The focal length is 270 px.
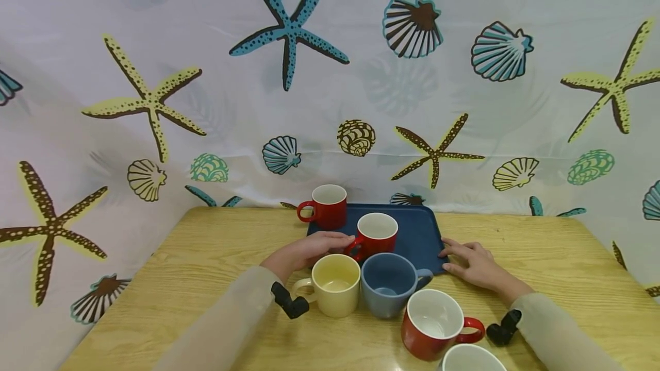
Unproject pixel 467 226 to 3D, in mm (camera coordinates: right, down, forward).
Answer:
(289, 116, 666)

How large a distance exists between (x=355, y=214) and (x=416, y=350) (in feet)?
1.161

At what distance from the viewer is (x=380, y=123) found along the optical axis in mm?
553

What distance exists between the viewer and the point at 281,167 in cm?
63.6

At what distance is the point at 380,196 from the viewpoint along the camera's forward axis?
704 mm

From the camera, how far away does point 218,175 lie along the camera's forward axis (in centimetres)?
62.9

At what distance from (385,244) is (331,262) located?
0.133m

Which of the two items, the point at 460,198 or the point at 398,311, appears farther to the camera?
the point at 460,198

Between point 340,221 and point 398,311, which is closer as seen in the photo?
point 398,311

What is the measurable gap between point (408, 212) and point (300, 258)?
337 mm

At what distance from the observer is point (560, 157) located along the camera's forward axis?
580 millimetres

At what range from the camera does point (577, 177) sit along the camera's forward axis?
61.1 centimetres

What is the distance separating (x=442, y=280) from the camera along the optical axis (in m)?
0.549

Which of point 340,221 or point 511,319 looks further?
point 340,221

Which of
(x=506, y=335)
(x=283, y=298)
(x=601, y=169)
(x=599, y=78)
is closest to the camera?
(x=283, y=298)

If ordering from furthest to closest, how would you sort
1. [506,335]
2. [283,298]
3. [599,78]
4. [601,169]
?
[601,169] > [599,78] > [506,335] > [283,298]

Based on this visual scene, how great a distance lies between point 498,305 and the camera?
49.6 centimetres

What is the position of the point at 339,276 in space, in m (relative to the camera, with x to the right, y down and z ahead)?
(-0.017, 0.183, 0.488)

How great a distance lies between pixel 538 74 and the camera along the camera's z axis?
46.9 centimetres

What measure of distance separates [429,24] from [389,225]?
0.385 m

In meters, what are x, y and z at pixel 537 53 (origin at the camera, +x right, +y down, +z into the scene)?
(0.308, -0.235, 0.447)

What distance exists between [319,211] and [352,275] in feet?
0.645

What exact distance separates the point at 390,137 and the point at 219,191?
1.490ft
